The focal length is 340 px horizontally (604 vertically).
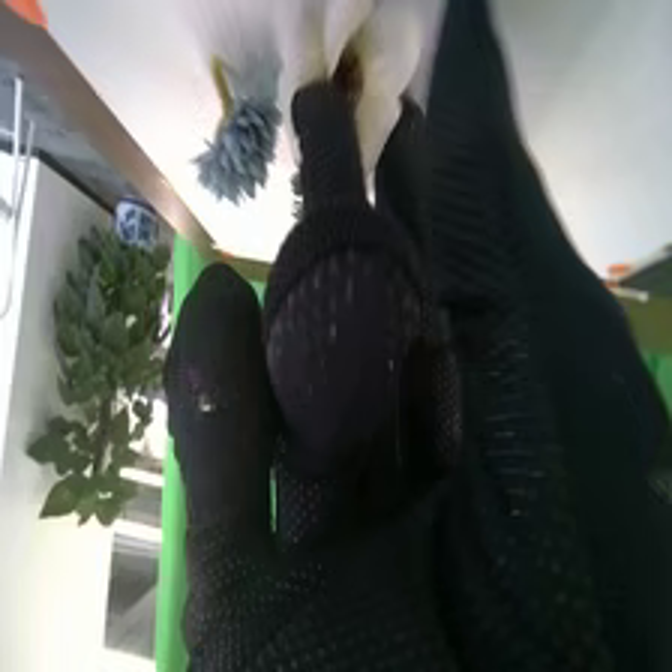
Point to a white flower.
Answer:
(394,49)

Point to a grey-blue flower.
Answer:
(238,151)

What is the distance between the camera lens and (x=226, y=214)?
0.785 ft

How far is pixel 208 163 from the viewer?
0.125 meters
